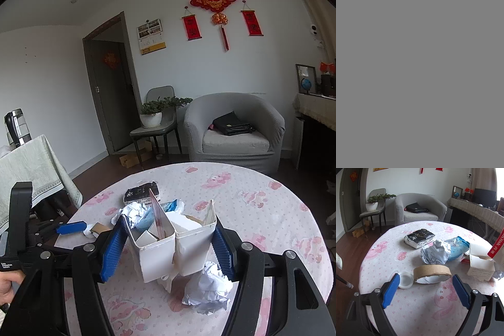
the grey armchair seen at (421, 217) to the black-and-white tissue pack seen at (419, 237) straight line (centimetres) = 86
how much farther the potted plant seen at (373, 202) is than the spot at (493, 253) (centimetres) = 78
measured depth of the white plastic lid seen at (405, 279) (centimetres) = 13
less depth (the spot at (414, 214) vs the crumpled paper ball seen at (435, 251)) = crumpled paper ball seen at (435, 251)
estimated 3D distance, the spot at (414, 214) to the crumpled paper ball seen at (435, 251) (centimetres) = 96
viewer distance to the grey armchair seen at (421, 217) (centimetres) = 96
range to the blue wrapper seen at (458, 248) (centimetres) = 16
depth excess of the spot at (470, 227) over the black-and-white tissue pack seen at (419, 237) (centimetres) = 115
